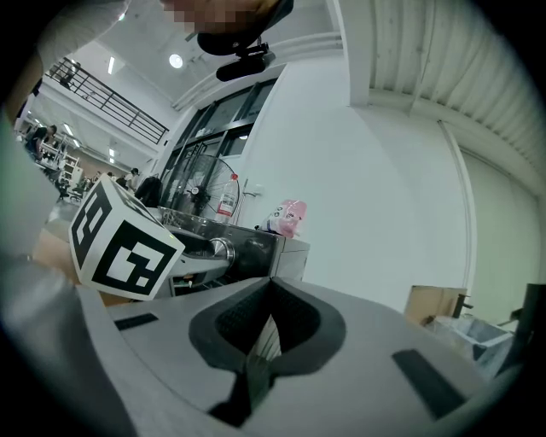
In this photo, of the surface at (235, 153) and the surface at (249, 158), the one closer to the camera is the surface at (249, 158).
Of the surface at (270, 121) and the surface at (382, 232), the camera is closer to the surface at (382, 232).
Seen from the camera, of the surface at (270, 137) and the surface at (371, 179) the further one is the surface at (270, 137).
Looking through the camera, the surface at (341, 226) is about 0.8 m away.
